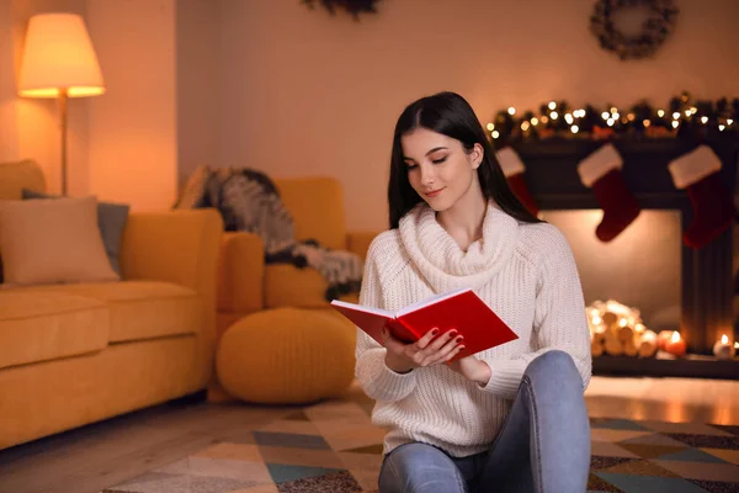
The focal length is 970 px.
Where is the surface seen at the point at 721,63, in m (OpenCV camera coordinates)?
(1.66, -0.86, 4.57)

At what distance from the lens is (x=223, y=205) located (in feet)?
14.1

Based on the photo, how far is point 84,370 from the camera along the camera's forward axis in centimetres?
280

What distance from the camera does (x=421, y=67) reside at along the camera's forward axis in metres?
5.06

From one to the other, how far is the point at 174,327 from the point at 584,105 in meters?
2.45

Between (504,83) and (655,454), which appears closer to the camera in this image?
(655,454)

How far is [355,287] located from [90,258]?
1.17 m

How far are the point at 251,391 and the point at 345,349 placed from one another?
0.35 metres

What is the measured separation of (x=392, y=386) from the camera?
64.5 inches

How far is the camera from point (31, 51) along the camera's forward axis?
4004 millimetres

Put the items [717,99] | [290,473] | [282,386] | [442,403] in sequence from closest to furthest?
[442,403], [290,473], [282,386], [717,99]

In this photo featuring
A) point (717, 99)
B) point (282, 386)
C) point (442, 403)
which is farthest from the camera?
point (717, 99)

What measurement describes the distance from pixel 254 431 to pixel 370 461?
53 cm

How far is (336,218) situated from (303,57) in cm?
109

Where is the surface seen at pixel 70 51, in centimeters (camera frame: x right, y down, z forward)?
(-125, -82, 404)

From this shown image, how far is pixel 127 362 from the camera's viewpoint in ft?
9.89

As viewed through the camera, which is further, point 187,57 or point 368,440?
point 187,57

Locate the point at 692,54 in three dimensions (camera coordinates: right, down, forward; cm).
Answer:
(154, -91, 460)

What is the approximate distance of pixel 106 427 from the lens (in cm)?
310

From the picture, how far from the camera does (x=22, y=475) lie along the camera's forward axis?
95.2 inches

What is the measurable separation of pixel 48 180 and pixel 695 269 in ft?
9.64

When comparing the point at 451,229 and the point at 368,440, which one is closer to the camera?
the point at 451,229

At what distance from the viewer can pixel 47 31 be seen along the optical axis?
13.2 ft
